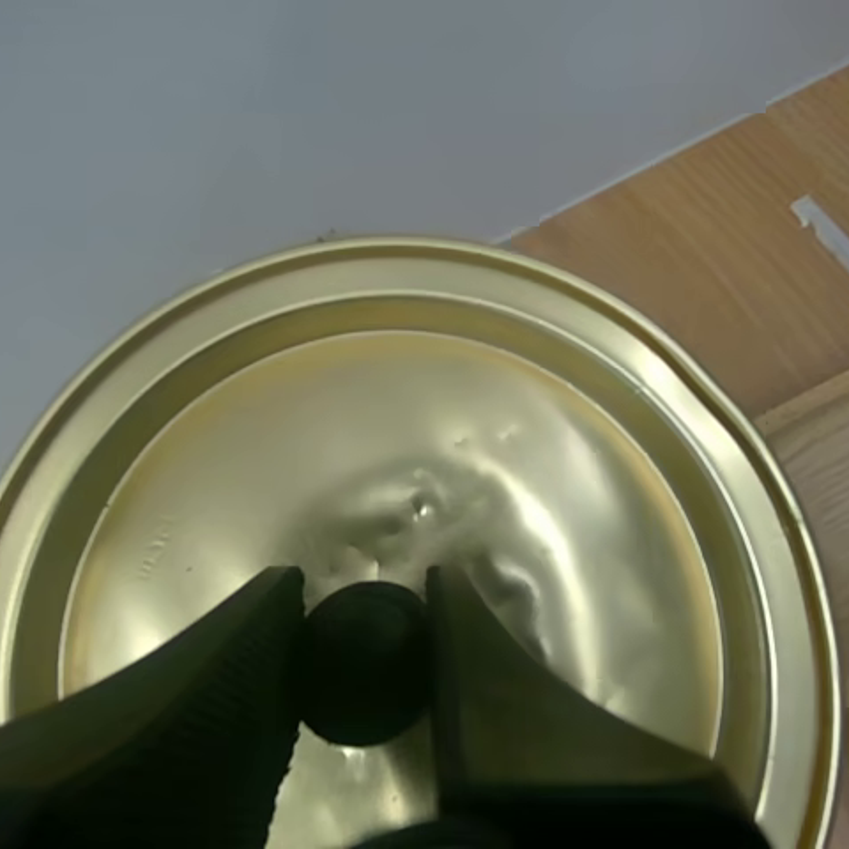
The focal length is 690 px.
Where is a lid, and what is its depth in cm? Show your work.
Position in the image: (349, 411)
Opposite edges: (11, 467), (818, 570)
Size in the image = √((818 - 11)² + (570 - 467)²) = 814 px
Physical size ≈ 16.0 cm
Depth = focal length · physical size / size in the image = 690 · 16.0 / 814 = 13.6 cm
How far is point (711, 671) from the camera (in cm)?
13.6
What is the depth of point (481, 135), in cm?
37.0
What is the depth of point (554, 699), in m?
0.075
